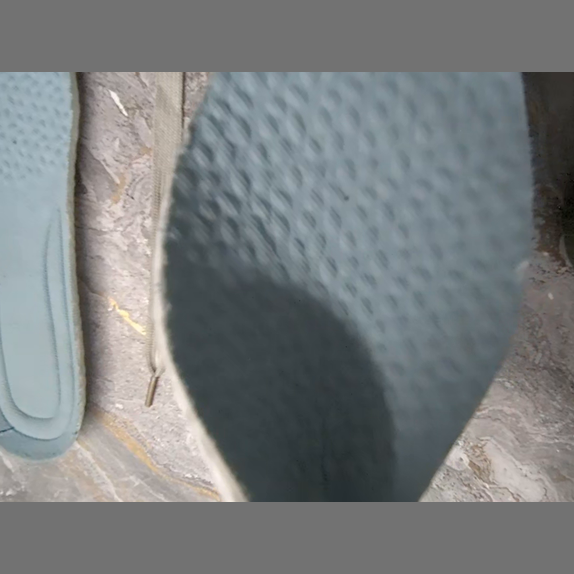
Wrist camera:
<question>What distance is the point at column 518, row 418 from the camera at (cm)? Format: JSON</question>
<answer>{"result_cm": 19.5}</answer>
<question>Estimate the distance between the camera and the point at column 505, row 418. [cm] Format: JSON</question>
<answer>{"result_cm": 19.6}</answer>
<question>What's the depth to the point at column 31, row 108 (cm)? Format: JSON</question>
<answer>{"result_cm": 21.6}</answer>
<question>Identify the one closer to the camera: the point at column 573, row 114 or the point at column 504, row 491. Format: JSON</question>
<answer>{"result": "point at column 573, row 114"}</answer>
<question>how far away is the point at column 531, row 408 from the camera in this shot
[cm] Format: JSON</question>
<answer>{"result_cm": 19.3}</answer>
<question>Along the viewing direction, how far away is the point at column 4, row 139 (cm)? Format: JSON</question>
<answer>{"result_cm": 22.2}</answer>
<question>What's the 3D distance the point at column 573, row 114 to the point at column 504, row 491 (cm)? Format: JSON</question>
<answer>{"result_cm": 16.1}</answer>
